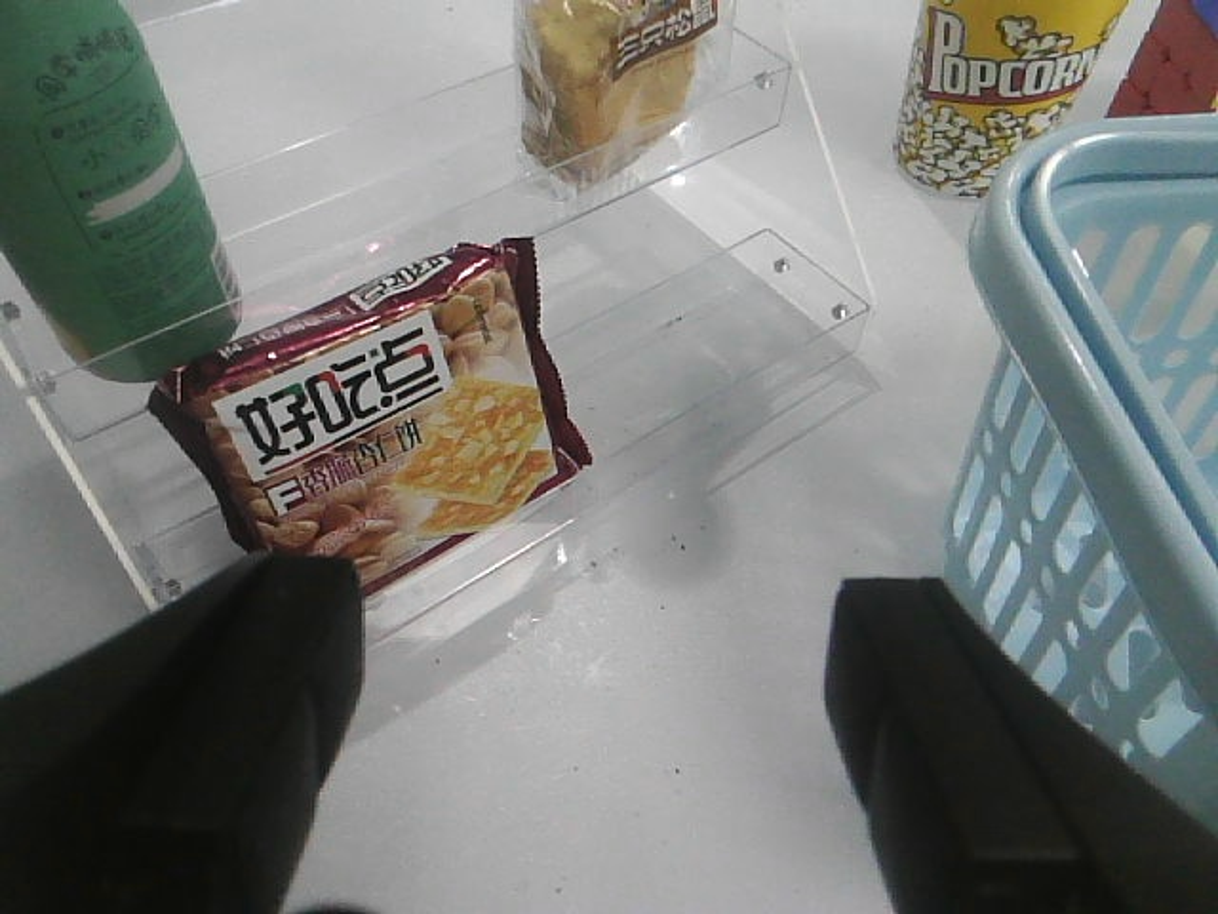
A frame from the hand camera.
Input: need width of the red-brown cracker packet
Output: 137 mm.
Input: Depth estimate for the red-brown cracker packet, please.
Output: 345 mm.
